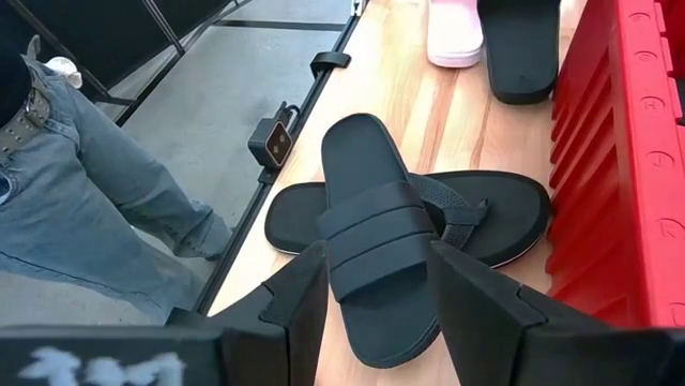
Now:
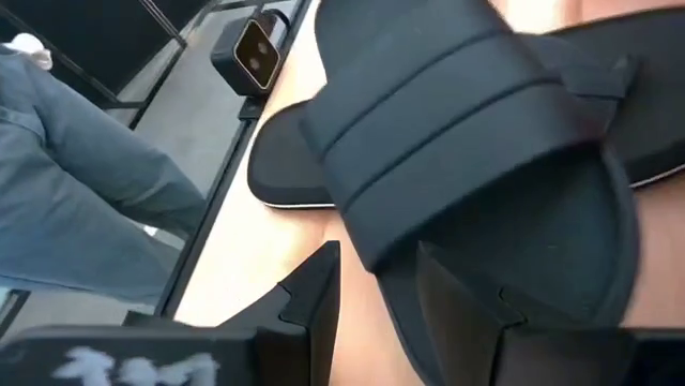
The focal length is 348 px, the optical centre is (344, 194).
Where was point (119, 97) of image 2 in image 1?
[110, 91]
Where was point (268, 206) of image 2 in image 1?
[277, 250]
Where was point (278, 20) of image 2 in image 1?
[293, 113]
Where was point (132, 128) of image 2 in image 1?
[119, 123]
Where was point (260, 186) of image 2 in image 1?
[274, 237]
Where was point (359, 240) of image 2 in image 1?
[334, 287]
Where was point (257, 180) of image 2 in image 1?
[272, 233]
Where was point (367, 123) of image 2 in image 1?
[345, 236]
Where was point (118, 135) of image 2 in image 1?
[127, 147]
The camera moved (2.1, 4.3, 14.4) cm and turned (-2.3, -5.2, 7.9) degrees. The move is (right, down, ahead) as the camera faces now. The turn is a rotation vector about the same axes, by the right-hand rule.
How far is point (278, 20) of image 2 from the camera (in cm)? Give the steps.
In image 1: (293, 113)
Lens distortion: small
Without the rotation = (293, 113) rotated by (2.3, 5.2, -7.9) degrees = (313, 105)
Shift in y = 105 - 20 = 85 px
Pixels from centre = 105 - 194 = -89 px
Depth = (focal length · move down - pixels from centre · move ahead) / shift = (348 · 4.3 - (-89) · 14.4) / 85 = (1496.4 - (-1281.6)) / 85 = 2778 / 85 = 32.7 cm
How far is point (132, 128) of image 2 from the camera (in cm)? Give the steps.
In image 1: (119, 123)
Lens distortion: small
Without the rotation = (119, 123) rotated by (2.3, 5.2, -7.9) degrees = (152, 141)
Shift in x = 152 - 132 = 20 px
Pixels from centre = 152 - 344 = -192 px
Depth = (focal length · move right - pixels from centre · move ahead) / shift = (348 · 2.1 - (-192) · 14.4) / 20 = (730.8 - (-2764.8)) / 20 = 3495.6 / 20 = 174.8 cm
